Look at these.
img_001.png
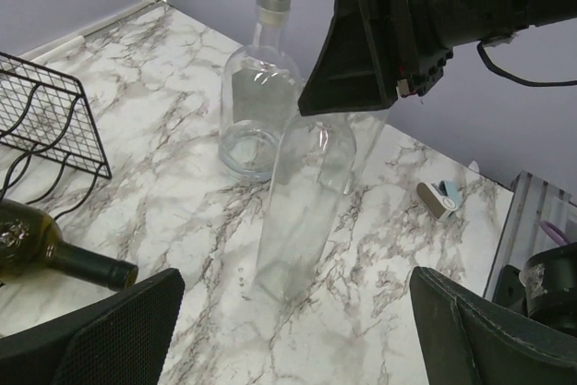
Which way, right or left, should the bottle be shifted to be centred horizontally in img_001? right
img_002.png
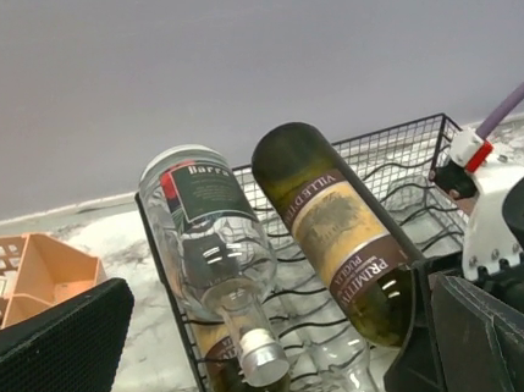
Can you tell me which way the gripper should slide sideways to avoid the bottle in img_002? left
